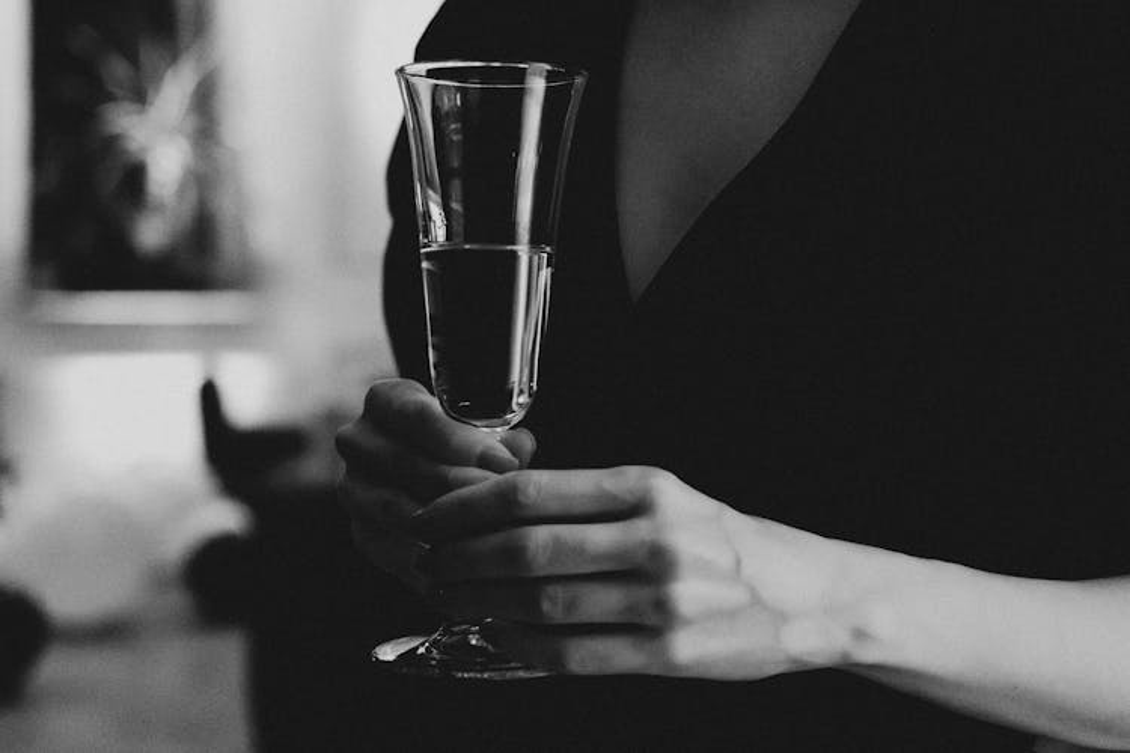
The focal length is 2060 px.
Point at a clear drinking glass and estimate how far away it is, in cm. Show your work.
Pixel: (485, 264)
Endpoints: (458, 675), (494, 65)
Size in pixels = √((494 − 458)² + (675 − 65)²) = 611 px
True size ≈ 18.8 cm
Distance = focal length × true size / size in pixels = 2060 × 18.8 / 611 = 63.4 cm
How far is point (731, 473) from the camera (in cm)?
75.1
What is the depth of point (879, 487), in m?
0.727
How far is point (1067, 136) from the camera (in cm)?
70.2
